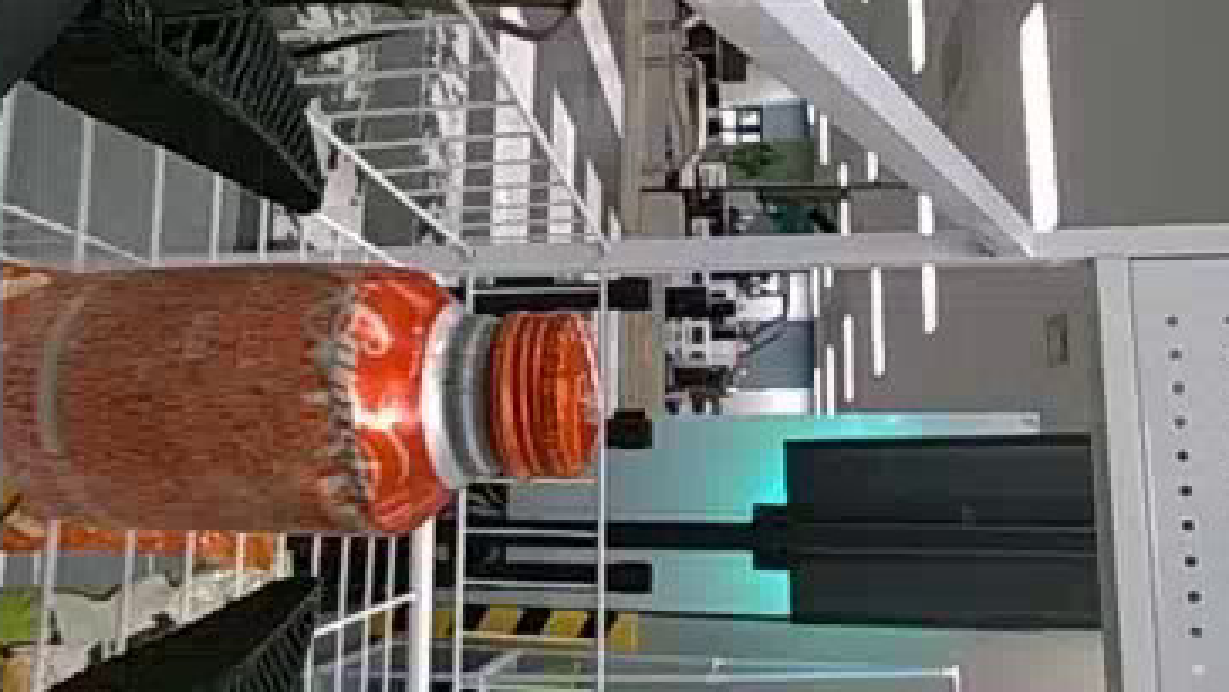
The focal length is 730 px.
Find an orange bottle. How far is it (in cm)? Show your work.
Position in the image: (217, 406)
Endpoints: (302, 264), (302, 531)
Span in the image = 531 - 264 = 267 px
Actual span ~ 6.0 cm
Depth = focal length * actual span / span in the image = 730 * 6.0 / 267 = 16.4 cm
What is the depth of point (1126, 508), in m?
0.339
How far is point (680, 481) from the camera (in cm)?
194.8
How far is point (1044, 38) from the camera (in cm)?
384.4
